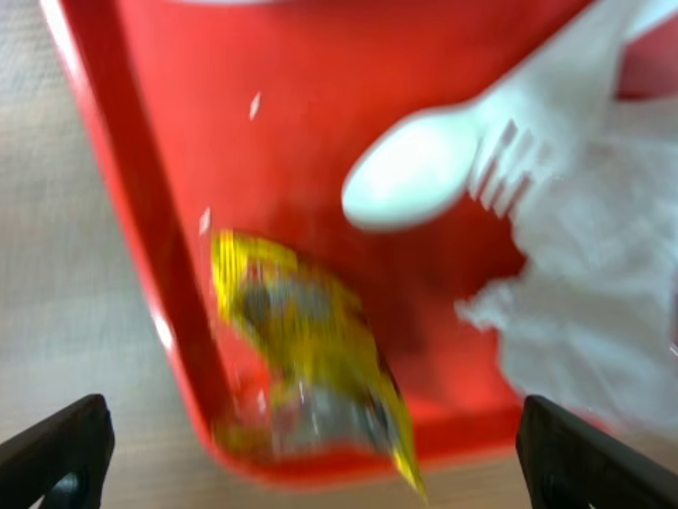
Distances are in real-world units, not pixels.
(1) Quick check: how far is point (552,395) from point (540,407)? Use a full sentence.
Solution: The segment joining point (552,395) and point (540,407) has a length of 2.3 inches.
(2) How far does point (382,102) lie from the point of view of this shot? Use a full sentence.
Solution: Point (382,102) is at a depth of 6.0 inches.
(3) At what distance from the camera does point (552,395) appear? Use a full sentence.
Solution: Point (552,395) appears at a camera distance of 5.5 inches.
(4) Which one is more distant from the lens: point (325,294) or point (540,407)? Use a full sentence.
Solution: Of point (325,294) and point (540,407), the more remote from the camera is point (325,294).
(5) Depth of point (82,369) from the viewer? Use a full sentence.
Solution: The depth of point (82,369) is 7.3 inches.
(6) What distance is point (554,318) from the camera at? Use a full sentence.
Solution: The range from the camera to point (554,318) is 5.6 inches.
